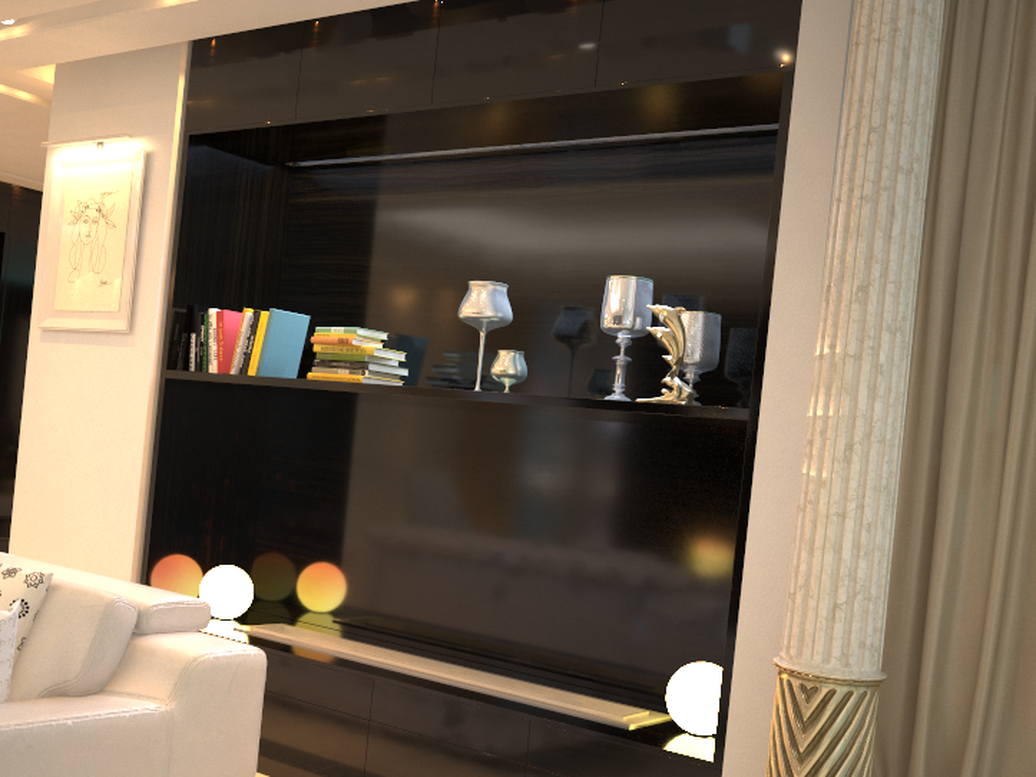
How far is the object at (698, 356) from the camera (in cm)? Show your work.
Edges: (698, 310), (693, 401)
True span ≈ 28.1 cm
Apparent span = √((698 − 693)² + (401 − 310)²) = 91 px
Focal length ≈ 1270 px
Depth = focal length × true span ÷ apparent span = 1270 × 28.1 ÷ 91 = 392.2 cm
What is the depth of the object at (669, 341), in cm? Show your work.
Edges: (672, 305), (665, 403)
True span ≈ 28.5 cm
Apparent span = √((672 − 665)² + (403 − 305)²) = 98 px
Depth = focal length × true span ÷ apparent span = 1270 × 28.5 ÷ 98 = 369.3 cm
